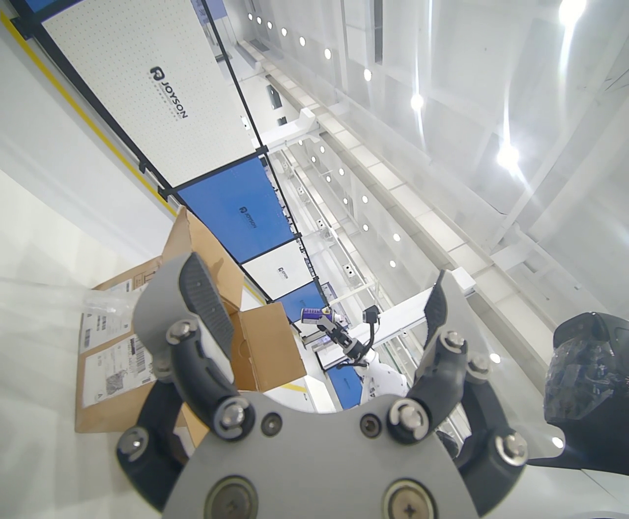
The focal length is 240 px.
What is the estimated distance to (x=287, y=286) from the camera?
15.162ft

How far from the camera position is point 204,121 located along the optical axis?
203.7 cm

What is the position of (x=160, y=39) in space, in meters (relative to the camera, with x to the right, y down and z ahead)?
(-1.147, -1.565, 1.533)

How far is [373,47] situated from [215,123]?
453.8cm

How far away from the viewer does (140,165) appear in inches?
82.86

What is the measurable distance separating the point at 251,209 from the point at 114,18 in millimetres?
1931

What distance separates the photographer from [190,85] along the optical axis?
71.22 inches

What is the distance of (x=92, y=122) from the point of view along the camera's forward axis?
165.8 centimetres

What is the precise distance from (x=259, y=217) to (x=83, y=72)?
199.1cm

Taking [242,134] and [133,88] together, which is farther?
[242,134]

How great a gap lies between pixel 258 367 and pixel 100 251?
0.447 metres

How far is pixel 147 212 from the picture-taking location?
1964mm

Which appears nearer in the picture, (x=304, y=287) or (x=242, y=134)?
(x=242, y=134)

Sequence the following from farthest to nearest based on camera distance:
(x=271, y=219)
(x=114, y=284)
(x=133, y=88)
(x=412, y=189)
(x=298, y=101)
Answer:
(x=298, y=101)
(x=412, y=189)
(x=271, y=219)
(x=133, y=88)
(x=114, y=284)

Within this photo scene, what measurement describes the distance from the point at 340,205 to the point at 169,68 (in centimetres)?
643.5

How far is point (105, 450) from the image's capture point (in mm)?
311

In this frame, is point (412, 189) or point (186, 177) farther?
point (412, 189)

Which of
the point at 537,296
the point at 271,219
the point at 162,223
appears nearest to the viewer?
the point at 162,223

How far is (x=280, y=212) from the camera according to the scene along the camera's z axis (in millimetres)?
3186

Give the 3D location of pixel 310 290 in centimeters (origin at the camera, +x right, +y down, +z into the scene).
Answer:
(-21.0, 65.5, 500.4)

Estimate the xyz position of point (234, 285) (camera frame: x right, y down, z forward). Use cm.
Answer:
(-24.2, 7.4, 65.5)

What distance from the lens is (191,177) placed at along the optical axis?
236.6 cm

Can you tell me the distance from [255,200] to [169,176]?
3.060 feet
